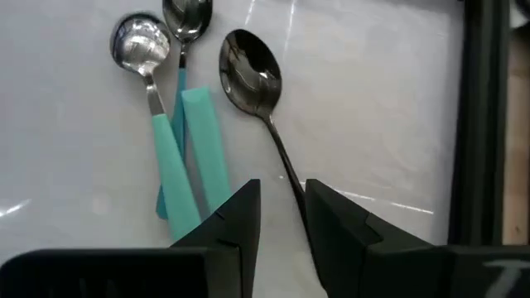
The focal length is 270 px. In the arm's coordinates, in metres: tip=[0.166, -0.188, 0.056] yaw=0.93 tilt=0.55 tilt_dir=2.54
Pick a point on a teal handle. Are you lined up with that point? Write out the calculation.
Teal handle: pixel (180, 207)
Going straight down, the gripper lands at: (282, 196)
Error right in the picture ≈ -0.060 m
Error up in the picture ≈ -0.006 m
Picture right, in the arm's axes = (cos(yaw), sin(yaw)) = (cos(0.93), sin(0.93)) = (0.598, 0.802)
Picture up, in the arm's axes = (-sin(yaw), cos(yaw)) = (-0.802, 0.598)
Move = error right × picture right + error up × picture up = -0.060 × (0.598, 0.802) + (-0.006) × (-0.802, 0.598) = (-0.031, -0.052) m
Goal = tip + move = (0.166, -0.188) + (-0.031, -0.052) = (0.135, -0.240) m
Distance to move = √((-0.031)² + (-0.052)²) = 0.061 m
Lined up (within 0.02 m)? 0.061 ≥ 0.02, so no
